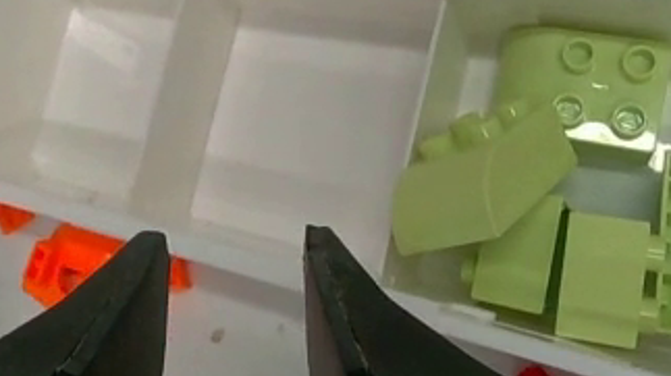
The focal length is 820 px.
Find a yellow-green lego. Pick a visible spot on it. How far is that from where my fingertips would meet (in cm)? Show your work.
Where the fingertips would meet: pixel (234, 247), depth ≈ 14.9 cm
Yellow-green lego: pixel (603, 82), depth ≈ 22.6 cm
Ahead = object depth - fingertip depth = 22.6 - 14.9 = 7.7 cm
Right of the fingertips ≈ 9.9 cm
Down from the fingertips ≈ -3.5 cm
Straight-line distance = √(ahead² + right² + down²) = √(7.7² + 9.9² + (-3.5)²) = 13.0 cm
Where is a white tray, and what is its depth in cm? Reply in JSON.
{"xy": [221, 84], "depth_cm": 30.0}
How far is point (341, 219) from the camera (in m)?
0.272
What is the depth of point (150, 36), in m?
0.321
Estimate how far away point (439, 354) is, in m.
0.088
